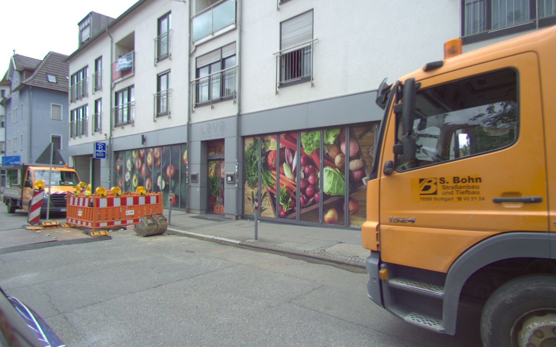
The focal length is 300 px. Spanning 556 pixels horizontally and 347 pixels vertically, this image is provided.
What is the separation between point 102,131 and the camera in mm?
19478

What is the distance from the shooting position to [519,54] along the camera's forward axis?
2143 mm

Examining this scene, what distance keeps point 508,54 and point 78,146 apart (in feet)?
85.8

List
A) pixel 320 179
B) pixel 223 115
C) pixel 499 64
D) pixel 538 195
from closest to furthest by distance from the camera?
pixel 538 195 < pixel 499 64 < pixel 320 179 < pixel 223 115

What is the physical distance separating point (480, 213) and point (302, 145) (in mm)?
7378

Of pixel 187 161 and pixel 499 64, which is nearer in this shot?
pixel 499 64

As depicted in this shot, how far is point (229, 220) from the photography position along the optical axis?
11160 millimetres

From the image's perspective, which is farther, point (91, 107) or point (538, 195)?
point (91, 107)

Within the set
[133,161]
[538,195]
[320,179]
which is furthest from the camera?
[133,161]

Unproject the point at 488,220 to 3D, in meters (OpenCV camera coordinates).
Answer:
(1.50, 0.32, 2.16)

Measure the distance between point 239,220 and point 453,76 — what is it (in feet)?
30.7

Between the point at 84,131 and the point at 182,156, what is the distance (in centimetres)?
1288

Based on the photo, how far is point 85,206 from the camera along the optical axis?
904cm

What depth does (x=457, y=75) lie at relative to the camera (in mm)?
2402

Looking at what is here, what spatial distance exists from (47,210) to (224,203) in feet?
19.1

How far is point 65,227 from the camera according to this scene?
964cm

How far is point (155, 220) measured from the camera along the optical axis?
8611 mm

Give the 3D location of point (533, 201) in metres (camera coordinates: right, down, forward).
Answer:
(1.70, 0.18, 2.02)

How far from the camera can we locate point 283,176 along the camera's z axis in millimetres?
9910

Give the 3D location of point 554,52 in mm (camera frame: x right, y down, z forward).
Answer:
(1826, -780, 2017)

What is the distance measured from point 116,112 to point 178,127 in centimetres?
744

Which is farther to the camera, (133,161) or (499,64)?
(133,161)

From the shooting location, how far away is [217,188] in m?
12.6
